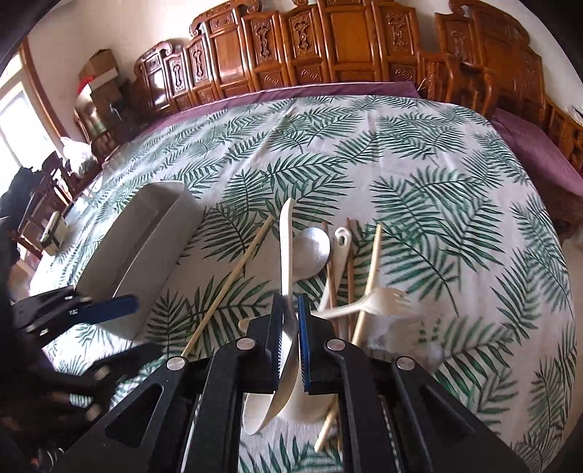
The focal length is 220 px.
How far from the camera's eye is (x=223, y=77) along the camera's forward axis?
1.043 m

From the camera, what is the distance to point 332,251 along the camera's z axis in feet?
0.666

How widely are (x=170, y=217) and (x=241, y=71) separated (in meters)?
1.256

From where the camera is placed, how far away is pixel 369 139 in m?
0.314

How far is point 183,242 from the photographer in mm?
256

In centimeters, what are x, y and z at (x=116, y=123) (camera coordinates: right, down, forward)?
(-137.2, -96.5, 116.6)

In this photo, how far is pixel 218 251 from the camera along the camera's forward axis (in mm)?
245

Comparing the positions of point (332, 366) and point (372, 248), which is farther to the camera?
point (372, 248)

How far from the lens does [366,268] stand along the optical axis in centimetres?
19.5

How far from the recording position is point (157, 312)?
214 millimetres

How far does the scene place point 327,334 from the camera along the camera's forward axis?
8.8cm

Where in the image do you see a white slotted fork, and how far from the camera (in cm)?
(386, 302), 15.4 cm

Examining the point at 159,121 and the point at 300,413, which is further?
the point at 159,121

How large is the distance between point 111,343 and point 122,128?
1.828 meters

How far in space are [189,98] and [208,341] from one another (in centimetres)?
163.4

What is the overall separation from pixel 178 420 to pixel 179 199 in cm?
23.7

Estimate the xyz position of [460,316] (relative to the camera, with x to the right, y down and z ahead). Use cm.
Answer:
(14.6, 6.1, 14.5)

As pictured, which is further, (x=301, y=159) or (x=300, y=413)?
(x=301, y=159)

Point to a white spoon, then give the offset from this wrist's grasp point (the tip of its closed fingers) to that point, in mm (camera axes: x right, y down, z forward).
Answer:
[286, 237], offset (-4, -42, 18)
